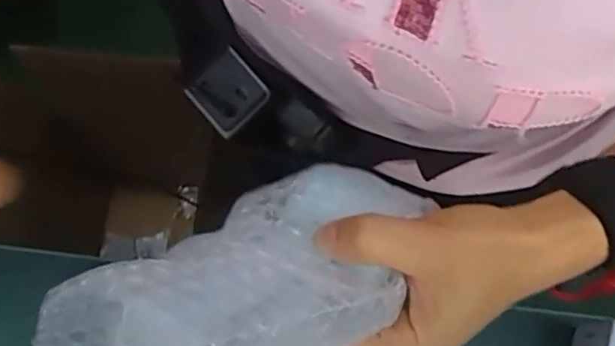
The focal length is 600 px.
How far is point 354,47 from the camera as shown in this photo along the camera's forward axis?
0.728 feet

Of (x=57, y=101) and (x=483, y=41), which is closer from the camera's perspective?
(x=483, y=41)

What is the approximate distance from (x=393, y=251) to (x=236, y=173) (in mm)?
525

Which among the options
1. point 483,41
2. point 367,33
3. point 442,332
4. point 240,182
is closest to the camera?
point 483,41

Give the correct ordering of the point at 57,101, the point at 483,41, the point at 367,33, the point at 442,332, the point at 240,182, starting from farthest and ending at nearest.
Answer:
the point at 57,101, the point at 240,182, the point at 442,332, the point at 367,33, the point at 483,41

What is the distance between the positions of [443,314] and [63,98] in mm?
991

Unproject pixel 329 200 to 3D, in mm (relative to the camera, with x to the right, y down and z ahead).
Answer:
(10, 14, 284)

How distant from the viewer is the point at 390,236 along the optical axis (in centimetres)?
24.8

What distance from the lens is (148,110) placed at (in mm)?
1279

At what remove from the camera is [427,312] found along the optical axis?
259 millimetres

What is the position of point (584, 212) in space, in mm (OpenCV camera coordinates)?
(125, 19, 278)

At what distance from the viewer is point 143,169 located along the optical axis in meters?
1.270

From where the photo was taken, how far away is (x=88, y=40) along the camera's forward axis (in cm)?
113.1

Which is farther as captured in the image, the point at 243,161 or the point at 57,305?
the point at 243,161

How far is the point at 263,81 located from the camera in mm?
414

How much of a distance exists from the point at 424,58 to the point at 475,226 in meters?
0.092

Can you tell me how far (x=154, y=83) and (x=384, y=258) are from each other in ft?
3.665

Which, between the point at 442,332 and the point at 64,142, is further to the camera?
the point at 64,142

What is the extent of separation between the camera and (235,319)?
18.7 centimetres

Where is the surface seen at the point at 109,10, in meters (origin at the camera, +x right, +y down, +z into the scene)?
(-0.382, -0.307, 1.171)

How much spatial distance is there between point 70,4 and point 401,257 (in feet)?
3.334

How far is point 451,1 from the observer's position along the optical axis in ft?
0.601
